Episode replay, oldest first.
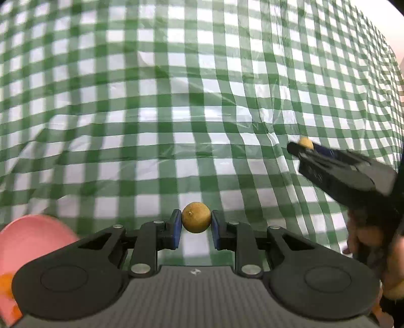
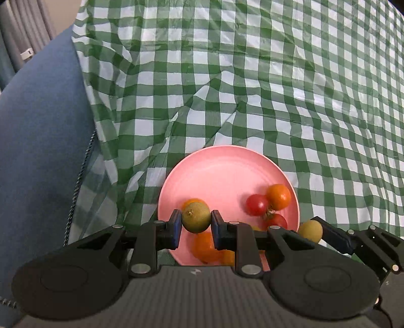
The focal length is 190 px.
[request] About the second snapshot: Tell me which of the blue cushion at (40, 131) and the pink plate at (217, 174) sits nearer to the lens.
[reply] Should be the blue cushion.
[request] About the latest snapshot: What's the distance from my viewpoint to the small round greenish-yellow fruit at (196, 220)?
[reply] The camera is 126 mm from the small round greenish-yellow fruit at (196, 220).
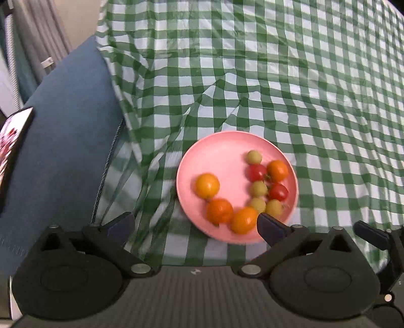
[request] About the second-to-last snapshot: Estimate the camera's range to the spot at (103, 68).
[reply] Looks like 254 mm.
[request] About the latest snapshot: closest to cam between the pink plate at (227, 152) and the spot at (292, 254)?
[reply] It looks like the spot at (292, 254) is nearer.
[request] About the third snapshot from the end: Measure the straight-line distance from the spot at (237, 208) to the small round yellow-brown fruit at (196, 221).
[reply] Straight line: 154 mm.
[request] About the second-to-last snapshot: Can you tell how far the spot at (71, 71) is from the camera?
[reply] It's 198 mm away.
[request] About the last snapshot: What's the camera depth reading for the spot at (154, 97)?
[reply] I'd say 399 mm.
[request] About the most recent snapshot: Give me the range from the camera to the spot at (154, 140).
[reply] It's roughly 350 mm from the lens.
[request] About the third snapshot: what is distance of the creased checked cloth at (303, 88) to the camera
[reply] Roughly 427 mm from the viewpoint.
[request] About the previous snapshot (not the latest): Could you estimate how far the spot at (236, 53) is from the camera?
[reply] Estimated at 375 mm.
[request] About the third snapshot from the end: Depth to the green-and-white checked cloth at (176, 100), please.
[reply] The camera is 338 mm from the green-and-white checked cloth at (176, 100).
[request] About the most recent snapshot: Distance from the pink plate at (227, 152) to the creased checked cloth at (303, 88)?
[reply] I'd say 324 mm.
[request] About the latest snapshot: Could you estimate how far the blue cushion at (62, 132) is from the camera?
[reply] Maybe 202 mm.
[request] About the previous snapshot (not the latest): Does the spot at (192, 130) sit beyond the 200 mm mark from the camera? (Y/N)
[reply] Y
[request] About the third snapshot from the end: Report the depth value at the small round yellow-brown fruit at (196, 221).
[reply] The camera is 123 mm from the small round yellow-brown fruit at (196, 221).
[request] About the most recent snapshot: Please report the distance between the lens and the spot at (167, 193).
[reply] The depth is 294 mm.
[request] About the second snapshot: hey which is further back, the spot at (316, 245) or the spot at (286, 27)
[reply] The spot at (286, 27) is the more distant one.
